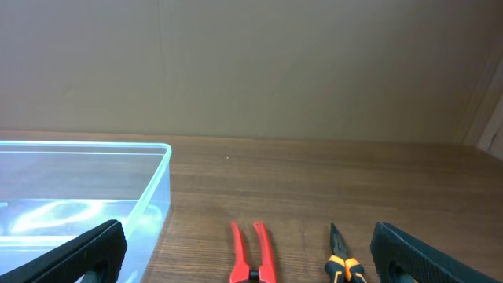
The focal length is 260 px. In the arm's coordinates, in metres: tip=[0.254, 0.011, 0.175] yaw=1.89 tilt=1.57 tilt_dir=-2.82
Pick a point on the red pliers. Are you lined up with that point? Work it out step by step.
Red pliers: pixel (267, 255)
Spot straight below the gripper: below the image
Offset right in the image ≈ 0.026 m
Offset up in the image ≈ 0.143 m
Image right, in the arm's axes = (cos(yaw), sin(yaw)) = (cos(1.89), sin(1.89)) = (-0.314, 0.949)
Image up, in the arm's axes = (-sin(yaw), cos(yaw)) = (-0.949, -0.314)
Move = offset right · image right + offset up · image up = 0.026 · (-0.314, 0.949) + 0.143 · (-0.949, -0.314) = (-0.144, -0.020) m
Target = tip + move = (0.254, 0.011) + (-0.144, -0.020) = (0.110, -0.009) m
Length of the move = √((-0.144)² + (-0.020)²) = 0.145 m
Lined up (within 0.02 m)? 0.145 ≥ 0.02, so no
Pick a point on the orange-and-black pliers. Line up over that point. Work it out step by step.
Orange-and-black pliers: pixel (344, 260)
Spot straight below the gripper: below the image
Offset right in the image ≈ 0.114 m
Offset up in the image ≈ 0.137 m
Image right, in the arm's axes = (cos(yaw), sin(yaw)) = (cos(1.89), sin(1.89)) = (-0.314, 0.949)
Image up, in the arm's axes = (-sin(yaw), cos(yaw)) = (-0.949, -0.314)
Move = offset right · image right + offset up · image up = 0.114 · (-0.314, 0.949) + 0.137 · (-0.949, -0.314) = (-0.166, 0.065) m
Target = tip + move = (0.254, 0.011) + (-0.166, 0.065) = (0.088, 0.076) m
Length of the move = √((-0.166)² + 0.065²) = 0.178 m
Lined up to begin with (within 0.02 m)? 0.178 ≥ 0.02, so no
